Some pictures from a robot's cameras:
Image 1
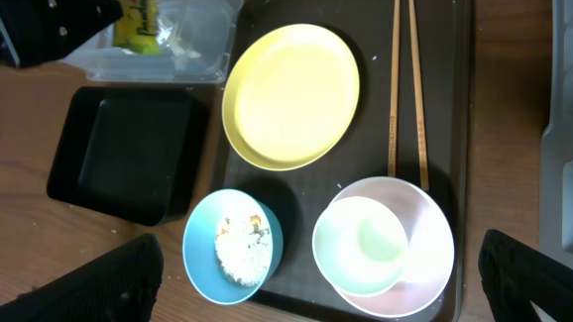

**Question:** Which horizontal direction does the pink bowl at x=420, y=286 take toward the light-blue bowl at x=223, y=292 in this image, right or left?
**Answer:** left

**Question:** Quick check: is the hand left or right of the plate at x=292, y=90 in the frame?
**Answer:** right

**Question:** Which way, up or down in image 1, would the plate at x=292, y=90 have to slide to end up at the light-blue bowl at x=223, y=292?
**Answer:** down

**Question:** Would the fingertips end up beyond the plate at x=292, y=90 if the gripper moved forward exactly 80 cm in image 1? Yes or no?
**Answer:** Yes

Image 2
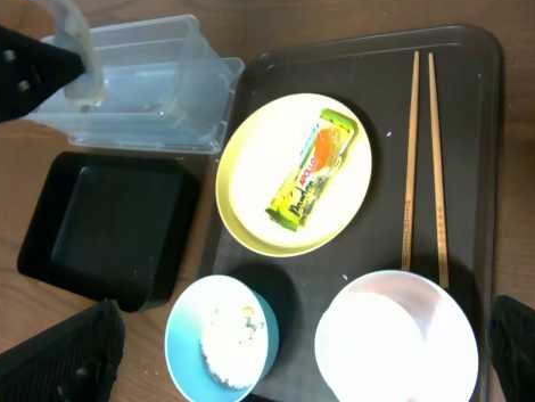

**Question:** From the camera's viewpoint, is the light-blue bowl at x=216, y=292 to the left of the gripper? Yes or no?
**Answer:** Yes

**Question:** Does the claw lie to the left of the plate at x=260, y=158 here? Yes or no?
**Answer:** No

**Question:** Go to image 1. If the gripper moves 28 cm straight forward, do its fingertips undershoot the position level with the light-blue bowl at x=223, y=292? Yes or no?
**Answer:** No

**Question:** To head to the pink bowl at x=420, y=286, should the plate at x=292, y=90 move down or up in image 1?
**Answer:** down

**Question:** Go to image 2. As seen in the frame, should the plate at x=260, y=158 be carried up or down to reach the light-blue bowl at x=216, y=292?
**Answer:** down

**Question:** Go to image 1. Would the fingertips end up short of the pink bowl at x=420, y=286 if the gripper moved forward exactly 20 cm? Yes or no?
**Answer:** No

